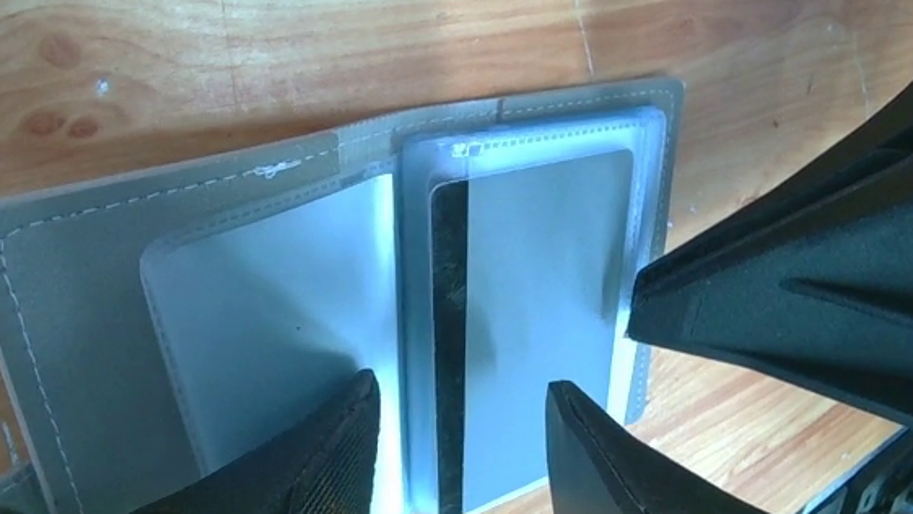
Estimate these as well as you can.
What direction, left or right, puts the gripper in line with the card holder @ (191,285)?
left
